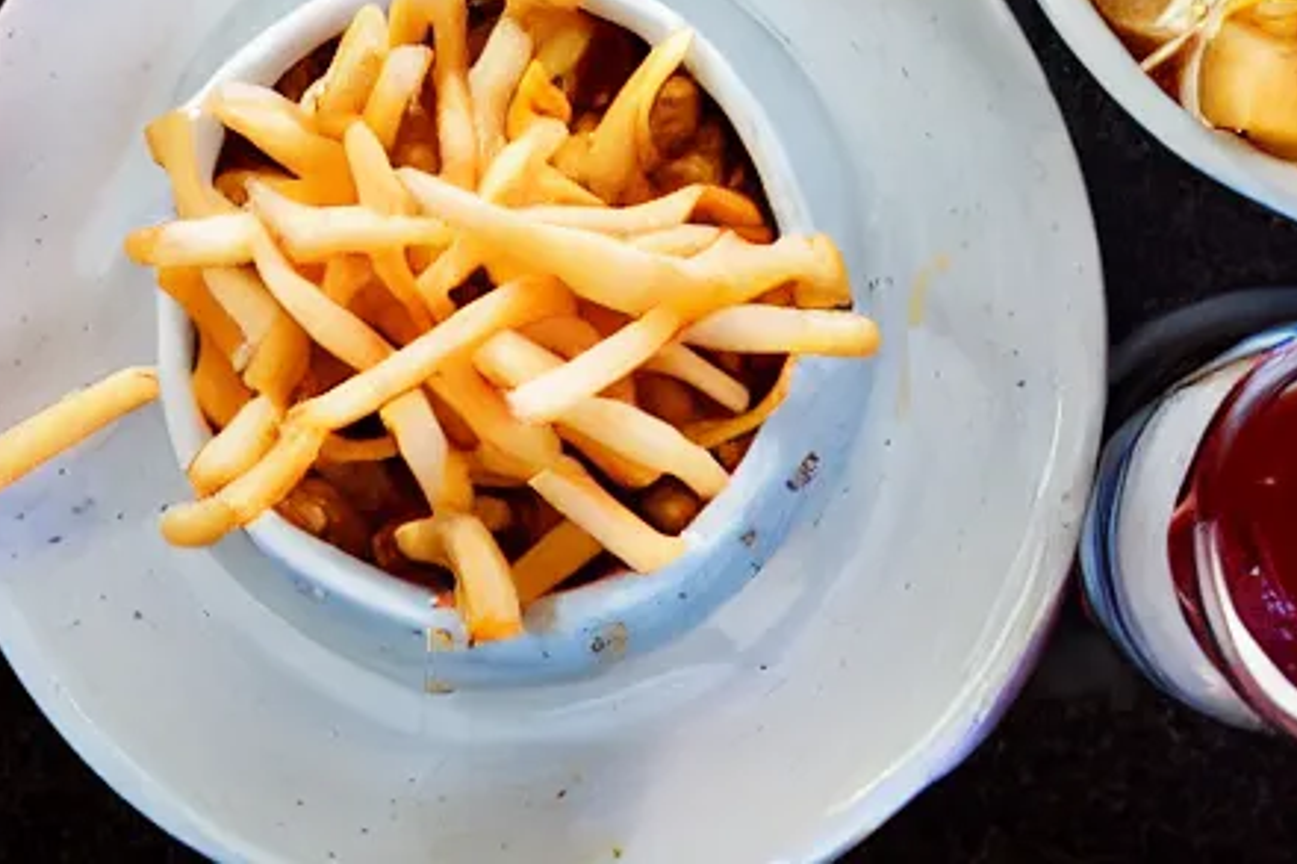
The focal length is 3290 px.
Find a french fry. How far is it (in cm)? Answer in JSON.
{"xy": [558, 249], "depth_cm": 47.1}
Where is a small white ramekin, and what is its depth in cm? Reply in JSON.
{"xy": [614, 597], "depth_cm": 50.5}
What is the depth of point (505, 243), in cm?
47.1
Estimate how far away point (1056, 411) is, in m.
0.53
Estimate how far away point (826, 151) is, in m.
0.54
